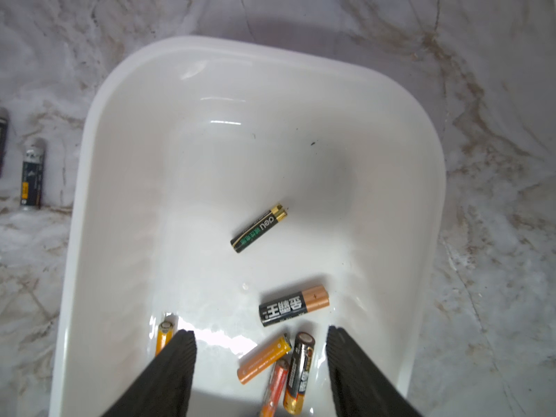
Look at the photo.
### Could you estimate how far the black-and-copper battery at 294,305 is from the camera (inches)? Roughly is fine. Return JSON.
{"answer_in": 7}

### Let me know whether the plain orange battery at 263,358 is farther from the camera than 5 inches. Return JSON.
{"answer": true}

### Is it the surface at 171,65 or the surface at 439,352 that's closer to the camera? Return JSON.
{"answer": "surface at 171,65"}

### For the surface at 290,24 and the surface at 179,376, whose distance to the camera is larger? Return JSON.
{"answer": "surface at 290,24"}

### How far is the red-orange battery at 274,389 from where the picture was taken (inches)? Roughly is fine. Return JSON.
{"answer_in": 7}

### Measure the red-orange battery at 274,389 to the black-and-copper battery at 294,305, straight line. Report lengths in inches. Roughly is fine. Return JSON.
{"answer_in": 2}

